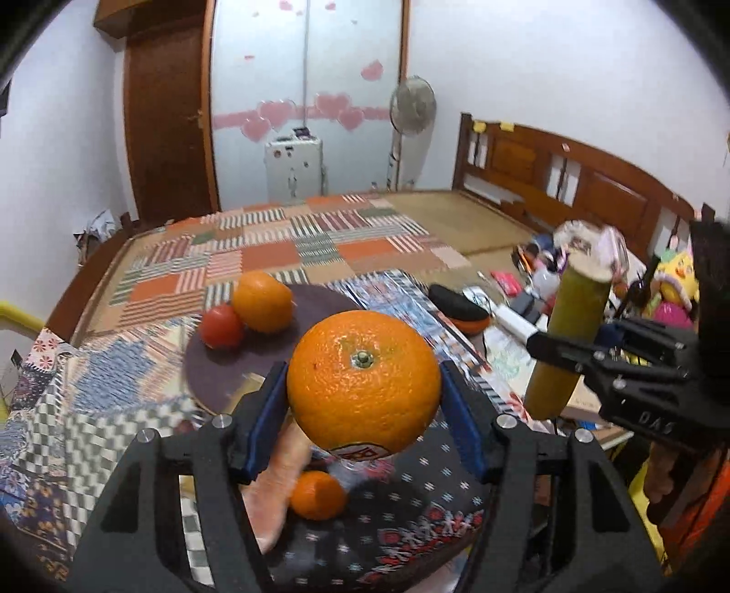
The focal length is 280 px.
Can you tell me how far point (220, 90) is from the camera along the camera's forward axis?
1380mm

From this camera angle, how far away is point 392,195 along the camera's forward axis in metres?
1.418

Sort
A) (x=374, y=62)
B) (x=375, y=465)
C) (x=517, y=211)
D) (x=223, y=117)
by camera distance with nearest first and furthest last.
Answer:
(x=375, y=465) → (x=517, y=211) → (x=223, y=117) → (x=374, y=62)

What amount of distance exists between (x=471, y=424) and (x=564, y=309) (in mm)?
104

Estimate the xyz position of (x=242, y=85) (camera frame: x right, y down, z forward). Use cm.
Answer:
(-86.8, -147.8, 142.7)

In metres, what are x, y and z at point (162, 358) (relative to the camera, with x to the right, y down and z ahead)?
(-0.236, 0.074, 0.258)

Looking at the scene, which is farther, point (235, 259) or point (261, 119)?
point (261, 119)

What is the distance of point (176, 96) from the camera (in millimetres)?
1573

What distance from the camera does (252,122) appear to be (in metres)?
1.622

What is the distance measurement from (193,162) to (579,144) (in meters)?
2.821

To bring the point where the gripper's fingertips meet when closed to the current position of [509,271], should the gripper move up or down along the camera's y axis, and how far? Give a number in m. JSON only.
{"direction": "up", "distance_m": 0.111}

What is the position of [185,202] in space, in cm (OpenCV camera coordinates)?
(-172.5, -87.9, 216.9)

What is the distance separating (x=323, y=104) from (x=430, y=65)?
0.854 meters

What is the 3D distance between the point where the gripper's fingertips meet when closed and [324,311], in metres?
0.191

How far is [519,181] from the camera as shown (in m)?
1.184

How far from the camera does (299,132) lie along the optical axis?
1.598 m

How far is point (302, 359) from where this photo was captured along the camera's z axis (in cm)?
9.6

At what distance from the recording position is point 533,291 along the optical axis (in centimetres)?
58.8

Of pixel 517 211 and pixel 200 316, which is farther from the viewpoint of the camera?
pixel 517 211

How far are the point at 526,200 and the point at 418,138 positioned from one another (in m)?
1.102

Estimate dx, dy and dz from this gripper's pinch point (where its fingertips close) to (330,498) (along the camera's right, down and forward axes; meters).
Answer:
(-0.021, 0.090, 0.008)

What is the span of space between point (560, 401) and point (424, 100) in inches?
75.72

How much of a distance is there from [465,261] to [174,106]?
2.663 m

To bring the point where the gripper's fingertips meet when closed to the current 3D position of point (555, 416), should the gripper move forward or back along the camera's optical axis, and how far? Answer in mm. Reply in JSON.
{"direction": "forward", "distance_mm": 22}

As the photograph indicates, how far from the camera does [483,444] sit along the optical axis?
64 millimetres

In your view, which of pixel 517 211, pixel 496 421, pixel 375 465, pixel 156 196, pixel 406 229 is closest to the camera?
pixel 496 421
